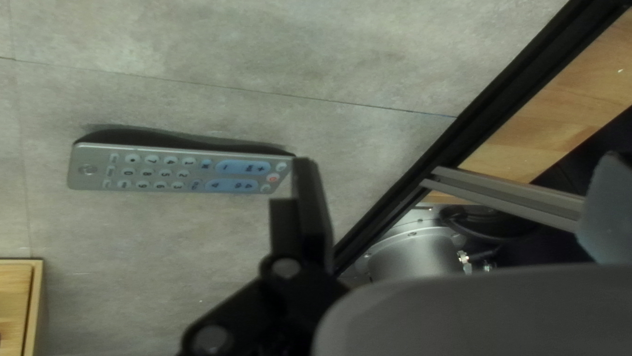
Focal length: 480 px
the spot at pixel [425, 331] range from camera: 78mm.
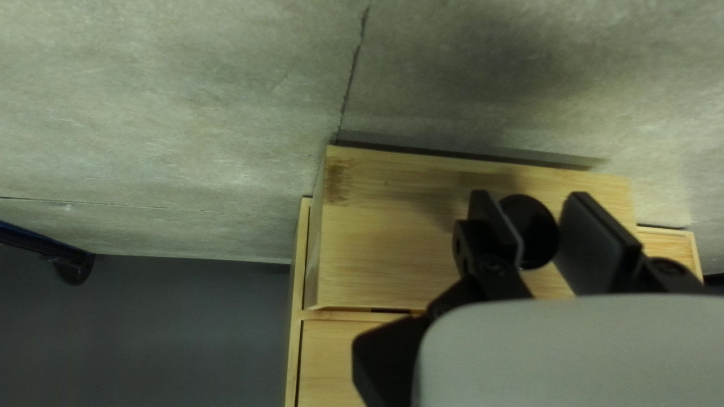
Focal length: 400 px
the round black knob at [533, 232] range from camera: 156mm.
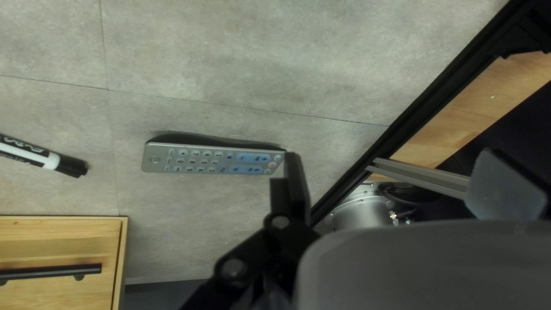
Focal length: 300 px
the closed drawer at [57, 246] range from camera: 390mm.
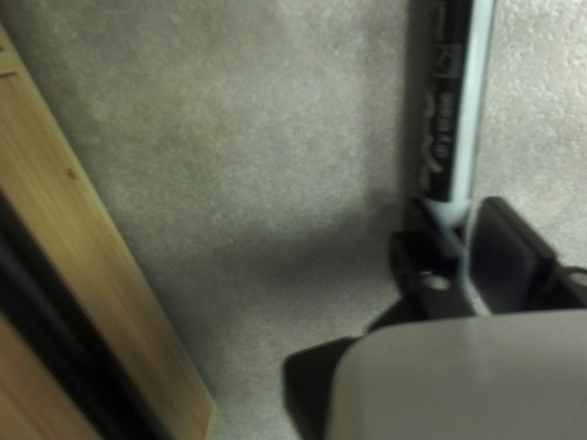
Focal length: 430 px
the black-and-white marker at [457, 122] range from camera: 141mm.
